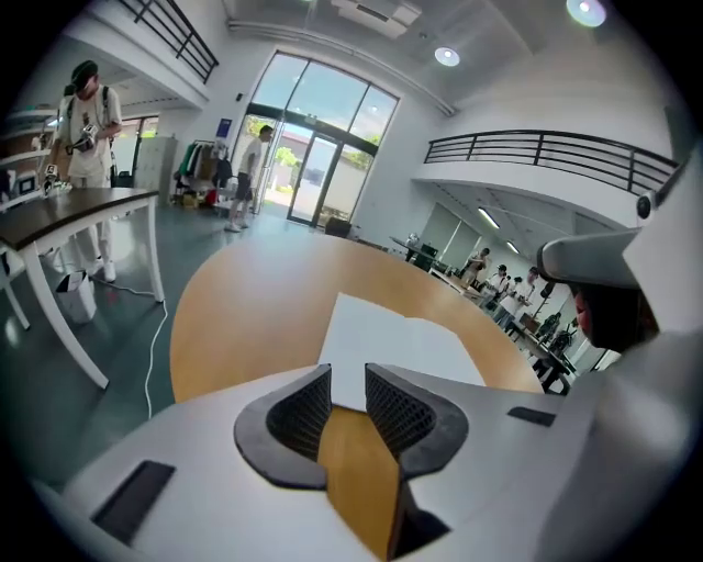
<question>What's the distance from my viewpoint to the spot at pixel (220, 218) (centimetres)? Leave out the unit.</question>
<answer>237</answer>
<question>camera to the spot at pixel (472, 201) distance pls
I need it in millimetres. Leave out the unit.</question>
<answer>3428</answer>
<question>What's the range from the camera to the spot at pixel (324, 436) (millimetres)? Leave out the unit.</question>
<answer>145</answer>
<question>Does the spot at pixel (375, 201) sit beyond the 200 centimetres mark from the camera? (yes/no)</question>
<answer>Yes.</answer>
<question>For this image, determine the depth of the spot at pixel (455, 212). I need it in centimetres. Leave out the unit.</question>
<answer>446</answer>
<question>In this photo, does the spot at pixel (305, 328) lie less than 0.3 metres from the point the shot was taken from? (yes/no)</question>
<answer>Yes.</answer>
